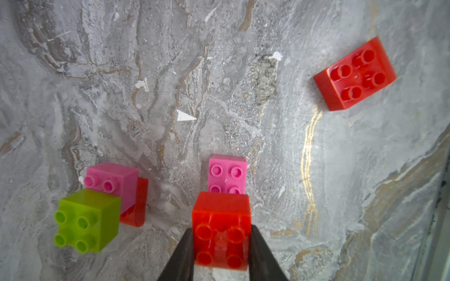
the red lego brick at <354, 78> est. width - 3.1 centimetres
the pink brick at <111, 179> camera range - 11.9 centimetres
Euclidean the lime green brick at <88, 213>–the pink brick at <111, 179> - 2.4 centimetres
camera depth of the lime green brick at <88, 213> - 10.3 centimetres
